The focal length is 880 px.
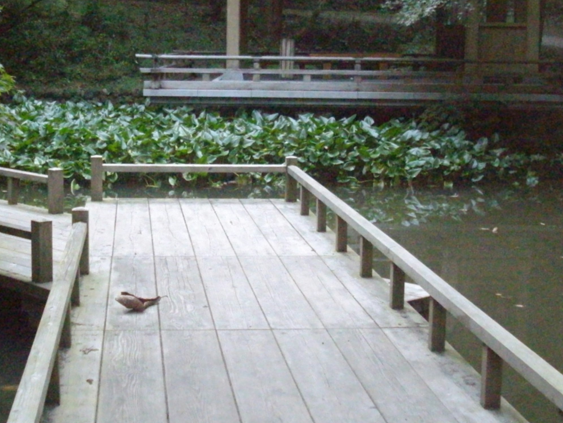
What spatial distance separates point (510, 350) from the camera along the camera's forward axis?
10.7ft

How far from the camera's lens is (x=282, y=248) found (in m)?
6.13

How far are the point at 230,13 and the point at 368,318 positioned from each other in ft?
33.7

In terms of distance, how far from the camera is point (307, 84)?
1367 cm

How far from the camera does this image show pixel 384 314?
4791 mm

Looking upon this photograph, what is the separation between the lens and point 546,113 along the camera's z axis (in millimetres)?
14343

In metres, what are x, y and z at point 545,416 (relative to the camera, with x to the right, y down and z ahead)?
(1.48, 1.15, 5.25)

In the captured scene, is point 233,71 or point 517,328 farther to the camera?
point 233,71

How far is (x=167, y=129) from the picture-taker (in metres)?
12.5

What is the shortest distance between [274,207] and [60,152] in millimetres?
5113

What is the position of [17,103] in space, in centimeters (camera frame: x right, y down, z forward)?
(-456, -185, 1479)

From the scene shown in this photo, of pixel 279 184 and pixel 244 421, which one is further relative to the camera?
pixel 279 184

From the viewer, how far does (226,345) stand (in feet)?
13.9

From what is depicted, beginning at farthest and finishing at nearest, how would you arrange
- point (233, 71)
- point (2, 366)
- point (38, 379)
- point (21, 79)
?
1. point (21, 79)
2. point (233, 71)
3. point (2, 366)
4. point (38, 379)

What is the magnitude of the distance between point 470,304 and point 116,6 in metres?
18.5

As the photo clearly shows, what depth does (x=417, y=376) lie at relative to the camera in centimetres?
398

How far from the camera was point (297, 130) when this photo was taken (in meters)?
12.7

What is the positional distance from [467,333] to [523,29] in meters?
9.23

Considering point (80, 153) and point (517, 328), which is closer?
point (517, 328)

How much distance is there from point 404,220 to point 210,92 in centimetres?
462

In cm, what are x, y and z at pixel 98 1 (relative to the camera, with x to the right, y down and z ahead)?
(-442, -507, 2077)

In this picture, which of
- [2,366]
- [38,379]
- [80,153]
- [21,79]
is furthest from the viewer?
[21,79]

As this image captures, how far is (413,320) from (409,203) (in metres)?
6.59
